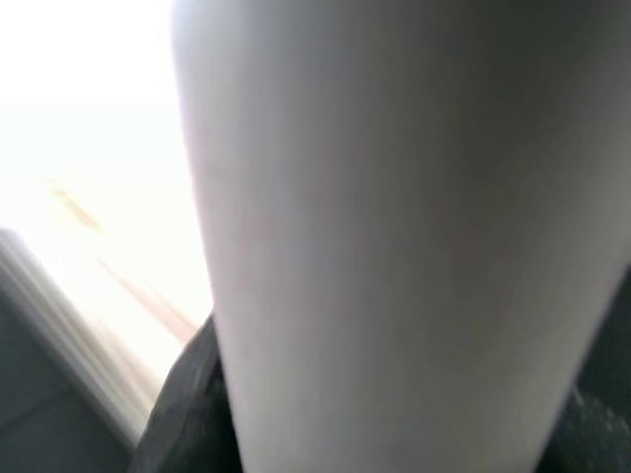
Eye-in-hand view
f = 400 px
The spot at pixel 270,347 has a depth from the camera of 6.0 cm.
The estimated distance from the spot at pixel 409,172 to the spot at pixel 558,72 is 1.9 cm.
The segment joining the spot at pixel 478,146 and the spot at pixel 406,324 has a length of 2.4 cm.
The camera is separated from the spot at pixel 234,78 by 4.8 cm.
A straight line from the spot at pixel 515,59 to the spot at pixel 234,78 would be 3.1 cm long.
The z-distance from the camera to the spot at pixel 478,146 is 4.4 cm.
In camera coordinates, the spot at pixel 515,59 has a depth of 4.1 cm.
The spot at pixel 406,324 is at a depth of 5.3 cm.
